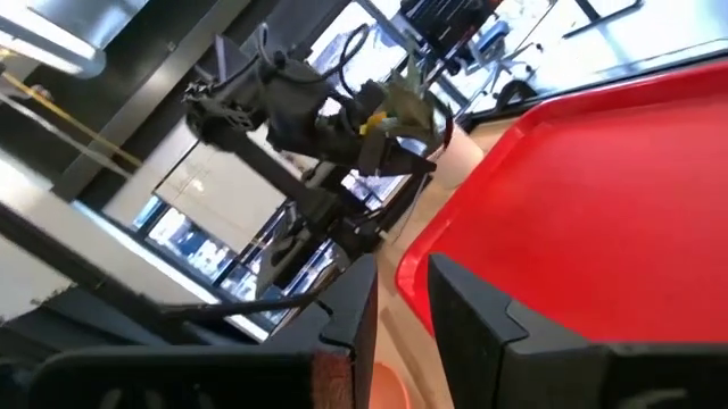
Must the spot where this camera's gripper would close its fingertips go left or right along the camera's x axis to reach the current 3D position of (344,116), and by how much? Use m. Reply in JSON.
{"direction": "left", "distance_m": 0.043}

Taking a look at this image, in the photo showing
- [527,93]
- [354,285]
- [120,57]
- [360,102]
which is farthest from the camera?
[120,57]

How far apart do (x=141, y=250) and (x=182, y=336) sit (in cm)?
297.2

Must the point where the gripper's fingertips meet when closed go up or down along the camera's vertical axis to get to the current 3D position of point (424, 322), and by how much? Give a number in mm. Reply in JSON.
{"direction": "down", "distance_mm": 116}

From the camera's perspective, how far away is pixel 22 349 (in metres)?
2.246

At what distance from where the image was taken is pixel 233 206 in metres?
3.180

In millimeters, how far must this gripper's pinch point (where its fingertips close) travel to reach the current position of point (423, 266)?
444

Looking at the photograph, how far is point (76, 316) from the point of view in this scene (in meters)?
2.554

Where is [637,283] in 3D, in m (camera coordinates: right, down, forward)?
(0.196, 0.058, 0.270)

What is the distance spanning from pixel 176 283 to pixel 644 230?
3.568 meters

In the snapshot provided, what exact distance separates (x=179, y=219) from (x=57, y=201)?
88.3 cm

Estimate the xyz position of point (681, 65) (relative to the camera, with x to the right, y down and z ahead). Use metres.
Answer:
(0.316, -0.142, 0.372)

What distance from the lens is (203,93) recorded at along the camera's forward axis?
564 millimetres

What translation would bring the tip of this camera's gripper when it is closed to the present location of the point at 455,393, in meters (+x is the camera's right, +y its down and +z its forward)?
(0.009, 0.024, -0.026)

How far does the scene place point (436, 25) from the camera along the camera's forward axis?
222.3cm

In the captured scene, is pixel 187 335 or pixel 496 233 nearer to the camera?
pixel 496 233

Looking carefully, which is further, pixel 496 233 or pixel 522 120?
pixel 522 120

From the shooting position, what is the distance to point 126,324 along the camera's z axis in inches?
108.31

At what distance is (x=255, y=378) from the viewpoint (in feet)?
0.113

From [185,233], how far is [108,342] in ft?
3.462

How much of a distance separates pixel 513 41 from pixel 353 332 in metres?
3.956

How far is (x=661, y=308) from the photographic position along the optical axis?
0.805ft

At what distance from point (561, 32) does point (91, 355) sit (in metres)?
4.055

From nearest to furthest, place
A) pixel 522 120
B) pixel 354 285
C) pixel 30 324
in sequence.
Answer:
1. pixel 354 285
2. pixel 522 120
3. pixel 30 324

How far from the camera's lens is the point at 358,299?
74 millimetres

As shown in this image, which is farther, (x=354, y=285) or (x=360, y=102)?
(x=360, y=102)

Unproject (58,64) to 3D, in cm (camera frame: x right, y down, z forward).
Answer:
(-166.6, -74.8, 194.5)
